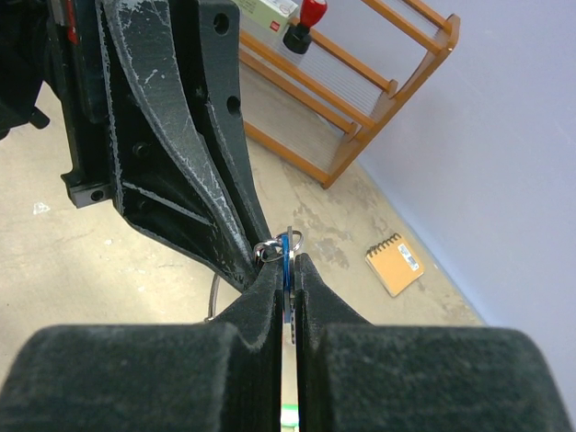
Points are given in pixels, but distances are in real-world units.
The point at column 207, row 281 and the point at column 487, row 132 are 0.489 meters apart.
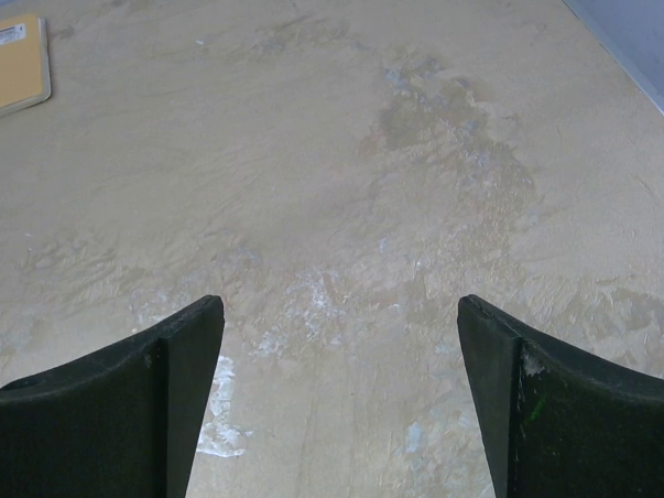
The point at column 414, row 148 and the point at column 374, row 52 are 0.097 meters apart.
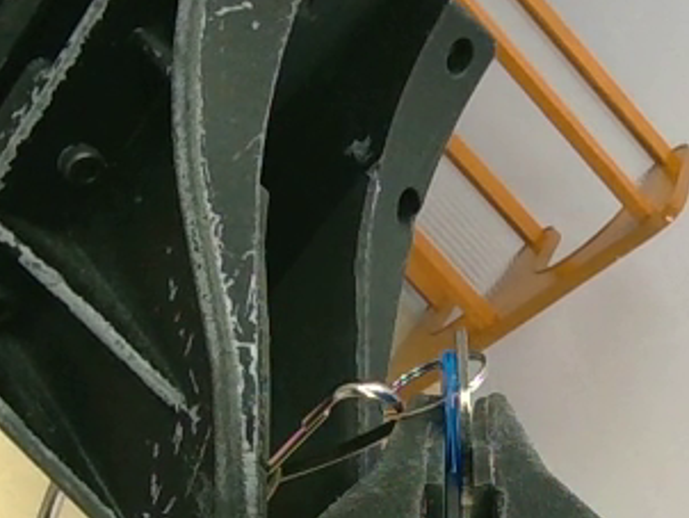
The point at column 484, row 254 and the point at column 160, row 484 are 0.536 meters apart.
